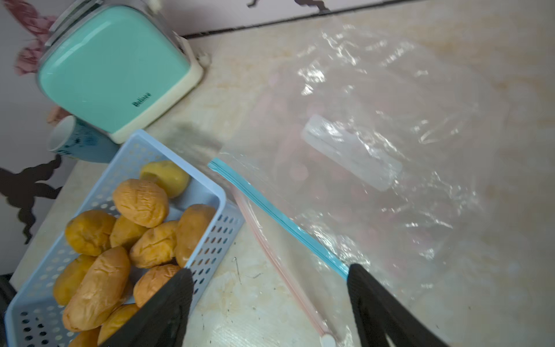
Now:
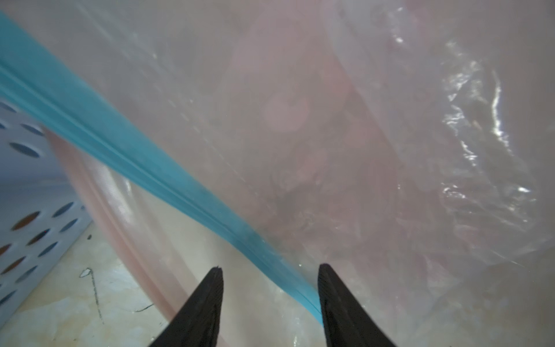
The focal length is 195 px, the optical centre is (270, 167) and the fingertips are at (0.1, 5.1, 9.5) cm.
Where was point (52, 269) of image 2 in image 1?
[222, 259]
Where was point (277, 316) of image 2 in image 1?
[321, 281]
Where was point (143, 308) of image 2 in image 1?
[256, 275]
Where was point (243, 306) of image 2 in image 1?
[301, 273]
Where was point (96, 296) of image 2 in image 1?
[238, 270]
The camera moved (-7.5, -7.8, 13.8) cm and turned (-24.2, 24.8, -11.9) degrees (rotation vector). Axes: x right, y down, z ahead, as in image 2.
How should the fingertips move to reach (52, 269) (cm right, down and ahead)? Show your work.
In image 1: (222, 259)
Lens distortion: small
Corrected for the turn = (222, 259) rotated by (24.2, -24.8, 11.9) degrees = (112, 158)
Disparity in y = 158 − 269 = -111 px
Pixels from centre = 158 − 167 = -9 px
Depth = (focal length × move down − pixels from centre × move ahead) / disparity = (195 × (-7.8) − (-9) × 13.8) / (-111) = (-1521 − (-124.2)) / (-111) = -1396.8 / (-111) = 12.6 cm
Right of the camera ≈ -14.2 cm
Down from the camera ≈ 6.2 cm
Offset = (right, down, depth) − fingertips = (-14.2, 6.2, 12.6) − (0.1, 5.1, 9.5) = (-14.3, 1.1, 3.1) cm
Between the fingers? no
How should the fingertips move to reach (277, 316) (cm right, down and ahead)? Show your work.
In image 1: (321, 281)
Lens distortion: small
Corrected for the turn = (321, 281) rotated by (24.2, -24.8, 11.9) degrees = (220, 186)
Disparity in y = 186 − 316 = -130 px
Pixels from centre = 186 − 167 = 19 px
Depth = (focal length × move down − pixels from centre × move ahead) / disparity = (195 × (-7.8) − 19 × 13.8) / (-130) = (-1521 − 262.2) / (-130) = -1783.2 / (-130) = 13.7 cm
Right of the camera ≈ 0.5 cm
Down from the camera ≈ 9.8 cm
Offset = (right, down, depth) − fingertips = (0.5, 9.8, 13.7) − (0.1, 5.1, 9.5) = (0.4, 4.7, 4.2) cm
Between the fingers? no
